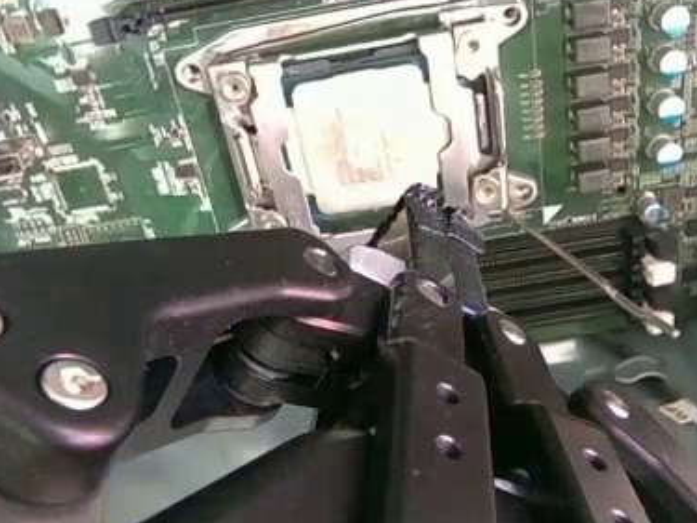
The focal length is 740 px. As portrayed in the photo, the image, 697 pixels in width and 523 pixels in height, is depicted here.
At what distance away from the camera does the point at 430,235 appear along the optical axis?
148mm

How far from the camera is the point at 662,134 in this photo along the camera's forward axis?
227 millimetres

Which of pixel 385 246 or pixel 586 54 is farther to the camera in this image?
pixel 586 54

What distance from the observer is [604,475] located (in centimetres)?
8.8

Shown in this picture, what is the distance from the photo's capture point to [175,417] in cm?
9.8

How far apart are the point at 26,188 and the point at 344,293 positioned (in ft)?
0.54

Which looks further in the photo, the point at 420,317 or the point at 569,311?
the point at 569,311

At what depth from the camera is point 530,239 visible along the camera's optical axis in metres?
0.24

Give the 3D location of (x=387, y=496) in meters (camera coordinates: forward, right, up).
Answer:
(0.072, 0.004, -0.023)

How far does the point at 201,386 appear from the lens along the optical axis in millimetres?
105

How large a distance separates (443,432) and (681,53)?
170mm

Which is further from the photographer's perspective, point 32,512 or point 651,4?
point 651,4

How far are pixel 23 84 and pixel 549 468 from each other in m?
0.20

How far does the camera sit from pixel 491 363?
115mm

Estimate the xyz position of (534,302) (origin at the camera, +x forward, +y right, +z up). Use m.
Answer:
(0.258, 0.066, -0.015)

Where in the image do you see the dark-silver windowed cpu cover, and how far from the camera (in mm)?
(263, 147), 224 mm

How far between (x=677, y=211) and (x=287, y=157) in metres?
0.13

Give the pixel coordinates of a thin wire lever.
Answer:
[621, 300]

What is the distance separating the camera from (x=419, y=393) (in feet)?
0.29
